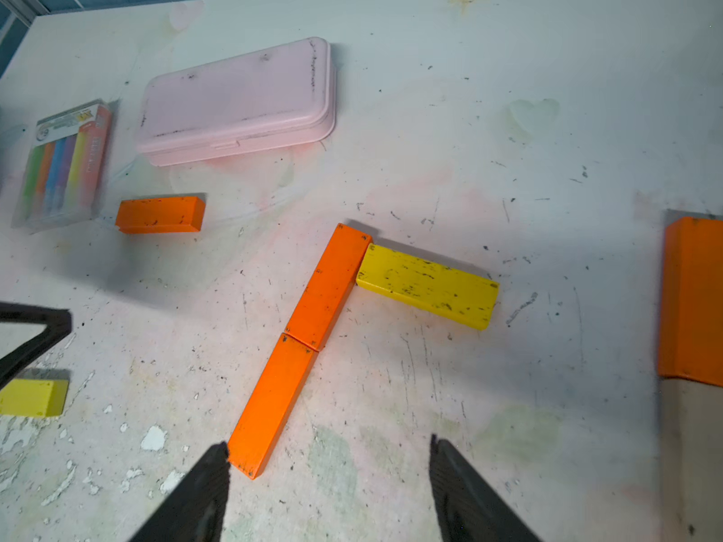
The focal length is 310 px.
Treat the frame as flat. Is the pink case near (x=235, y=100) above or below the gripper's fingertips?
Above
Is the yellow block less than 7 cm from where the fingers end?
No
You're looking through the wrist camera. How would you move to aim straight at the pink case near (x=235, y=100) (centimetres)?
8.1 cm left; 10.1 cm up
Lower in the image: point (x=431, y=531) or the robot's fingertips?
Point (x=431, y=531)
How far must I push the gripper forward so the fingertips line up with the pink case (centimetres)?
Roughly 25.3 cm
